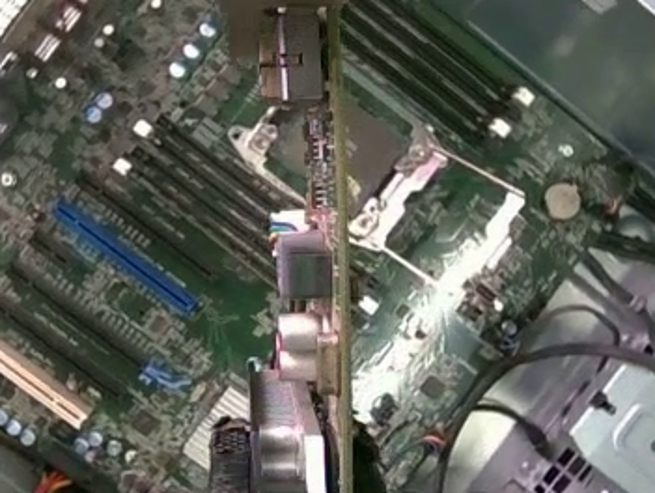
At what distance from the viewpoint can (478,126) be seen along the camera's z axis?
0.40 m

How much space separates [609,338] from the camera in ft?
1.40

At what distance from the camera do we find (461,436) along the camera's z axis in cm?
42.2

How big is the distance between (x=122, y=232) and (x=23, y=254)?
0.06 m

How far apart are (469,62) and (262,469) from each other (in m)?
0.32

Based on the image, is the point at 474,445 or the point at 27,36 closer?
the point at 27,36

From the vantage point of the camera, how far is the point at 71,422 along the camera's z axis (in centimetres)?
37.6

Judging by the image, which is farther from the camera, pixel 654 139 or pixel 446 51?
pixel 446 51

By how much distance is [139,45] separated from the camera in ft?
1.24

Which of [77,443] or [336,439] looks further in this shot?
[77,443]

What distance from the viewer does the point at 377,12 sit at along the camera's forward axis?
1.274ft

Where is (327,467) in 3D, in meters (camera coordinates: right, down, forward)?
(0.000, 0.036, 0.121)

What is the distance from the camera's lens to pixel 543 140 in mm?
407

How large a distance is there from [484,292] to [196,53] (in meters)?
0.20

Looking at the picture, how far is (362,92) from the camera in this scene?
1.289 feet

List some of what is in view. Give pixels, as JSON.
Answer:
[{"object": "gpu", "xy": [320, 241]}]

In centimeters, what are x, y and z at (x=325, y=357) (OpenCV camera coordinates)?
(-0.1, 2.0, 13.2)

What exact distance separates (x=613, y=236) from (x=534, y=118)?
0.264 feet
